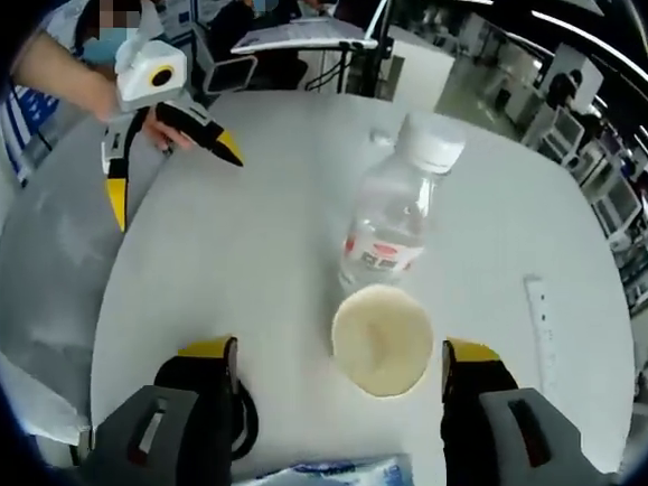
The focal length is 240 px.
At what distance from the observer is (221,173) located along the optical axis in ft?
1.023

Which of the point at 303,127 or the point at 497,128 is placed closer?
the point at 303,127

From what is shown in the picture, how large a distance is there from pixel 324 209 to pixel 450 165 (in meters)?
0.200

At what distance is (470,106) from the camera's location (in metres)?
2.586

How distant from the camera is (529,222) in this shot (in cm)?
32.0

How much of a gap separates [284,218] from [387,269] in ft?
0.505

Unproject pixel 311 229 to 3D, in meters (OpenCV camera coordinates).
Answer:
(-0.014, -0.016, 0.272)

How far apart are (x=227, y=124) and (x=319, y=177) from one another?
0.757ft

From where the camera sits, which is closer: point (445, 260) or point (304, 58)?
point (445, 260)

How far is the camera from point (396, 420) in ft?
0.552

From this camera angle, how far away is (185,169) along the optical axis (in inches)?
12.35

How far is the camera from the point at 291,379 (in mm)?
187

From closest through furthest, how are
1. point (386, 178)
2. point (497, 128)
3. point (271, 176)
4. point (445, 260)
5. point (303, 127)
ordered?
point (386, 178), point (445, 260), point (271, 176), point (303, 127), point (497, 128)

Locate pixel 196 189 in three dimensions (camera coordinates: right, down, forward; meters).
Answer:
(-0.180, -0.073, 0.293)

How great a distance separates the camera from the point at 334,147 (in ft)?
1.171

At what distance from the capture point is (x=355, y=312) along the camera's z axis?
152 millimetres

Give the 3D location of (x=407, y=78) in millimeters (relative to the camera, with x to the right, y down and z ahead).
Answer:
(644, -1289, 1452)

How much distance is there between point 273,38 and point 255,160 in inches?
10.30

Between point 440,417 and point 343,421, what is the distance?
0.099 meters

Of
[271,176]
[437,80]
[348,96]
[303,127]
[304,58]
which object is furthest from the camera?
[437,80]

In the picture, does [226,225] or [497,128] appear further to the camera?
[497,128]

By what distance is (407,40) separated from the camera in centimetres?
127.4

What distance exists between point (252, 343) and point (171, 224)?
0.603ft
